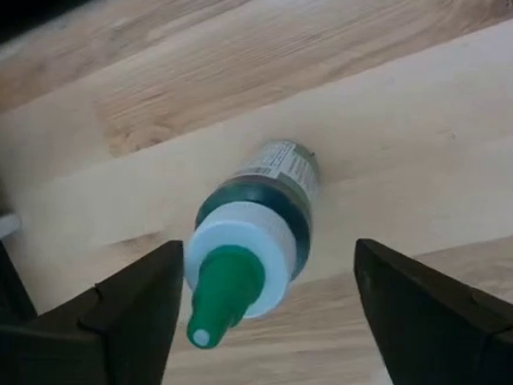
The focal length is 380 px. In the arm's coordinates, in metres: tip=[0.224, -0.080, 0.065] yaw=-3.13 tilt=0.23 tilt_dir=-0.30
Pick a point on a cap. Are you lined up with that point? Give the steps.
Cap: pixel (230, 272)
Where the gripper would land: (272, 259)
Error right in the image ≈ -0.008 m
Error up in the image ≈ 0.005 m (measured parallel to the ground, though from here the point appears below the landing spot)
Image right, in the arm's axes = (cos(yaw), sin(yaw)) = (cos(-3.13), sin(-3.13)) = (-1.000, -0.012)
Image up, in the arm's axes = (-sin(yaw), cos(yaw)) = (0.012, -1.000)
Move = error right × image right + error up × image up = -0.008 × (-1.000, -0.012) + 0.005 × (0.012, -1.000) = (0.008, -0.005) m
Goal = tip + move = (0.224, -0.080) + (0.008, -0.005) = (0.232, -0.085) m
Length of the move = √(0.008² + (-0.005)²) = 0.009 m
Lined up (within 0.02 m)? 0.009 < 0.02, so yes
